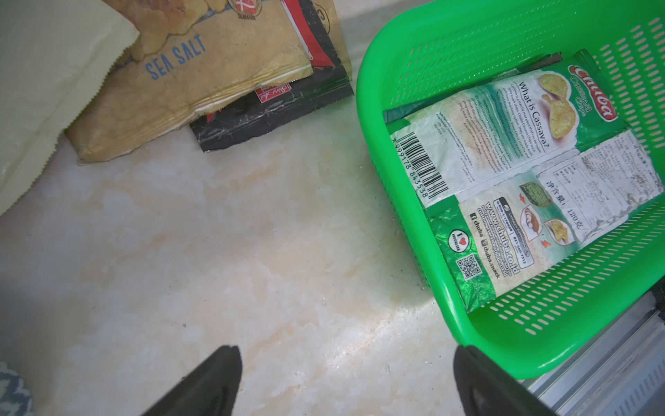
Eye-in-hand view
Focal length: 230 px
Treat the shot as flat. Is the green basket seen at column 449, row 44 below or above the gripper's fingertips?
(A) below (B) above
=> (B)
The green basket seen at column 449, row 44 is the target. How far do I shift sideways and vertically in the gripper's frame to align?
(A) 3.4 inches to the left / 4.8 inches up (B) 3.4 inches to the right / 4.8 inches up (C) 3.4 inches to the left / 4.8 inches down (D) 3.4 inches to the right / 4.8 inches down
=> (B)
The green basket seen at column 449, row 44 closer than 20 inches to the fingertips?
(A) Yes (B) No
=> (A)
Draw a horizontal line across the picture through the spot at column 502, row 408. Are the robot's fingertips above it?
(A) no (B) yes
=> (B)
